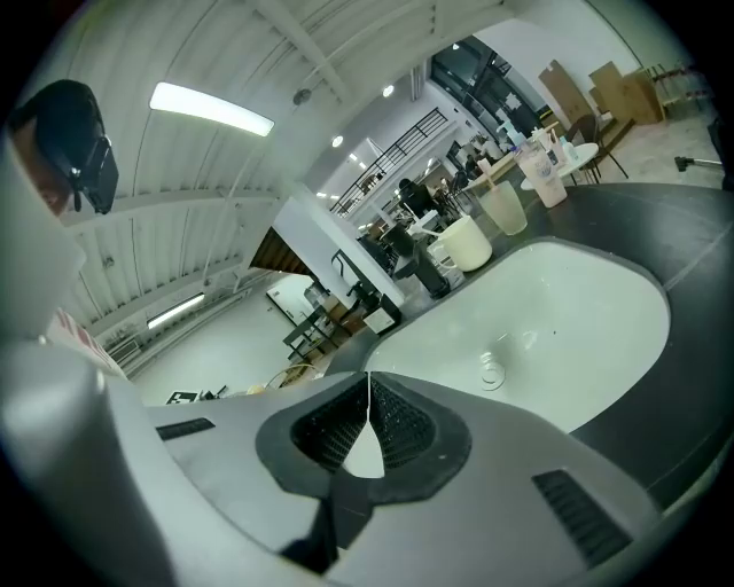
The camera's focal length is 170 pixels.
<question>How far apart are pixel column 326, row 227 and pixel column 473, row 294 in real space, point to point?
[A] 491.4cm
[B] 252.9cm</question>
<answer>B</answer>
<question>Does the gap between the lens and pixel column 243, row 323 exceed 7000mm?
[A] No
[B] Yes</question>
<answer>A</answer>
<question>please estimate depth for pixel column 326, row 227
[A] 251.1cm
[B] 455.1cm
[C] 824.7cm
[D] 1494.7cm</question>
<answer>A</answer>
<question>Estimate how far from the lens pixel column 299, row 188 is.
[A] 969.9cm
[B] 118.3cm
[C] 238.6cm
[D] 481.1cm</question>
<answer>C</answer>
